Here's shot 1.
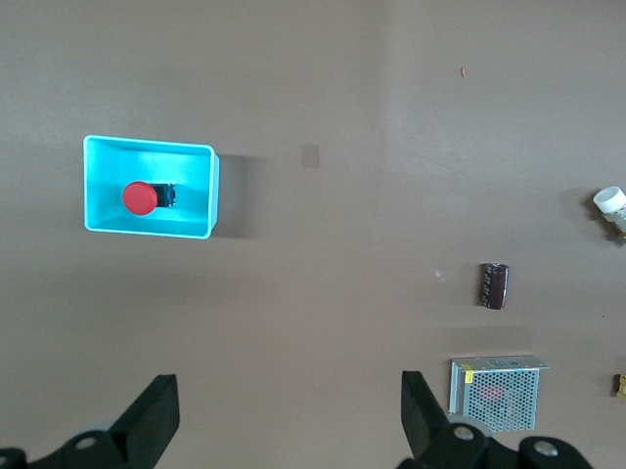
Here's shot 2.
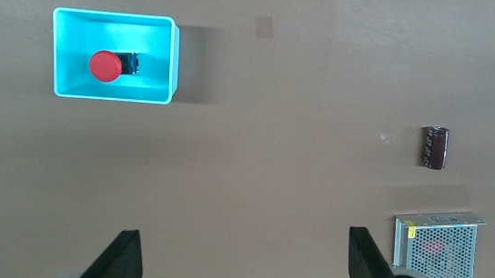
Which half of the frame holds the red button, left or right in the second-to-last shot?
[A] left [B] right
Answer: A
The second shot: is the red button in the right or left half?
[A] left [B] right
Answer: A
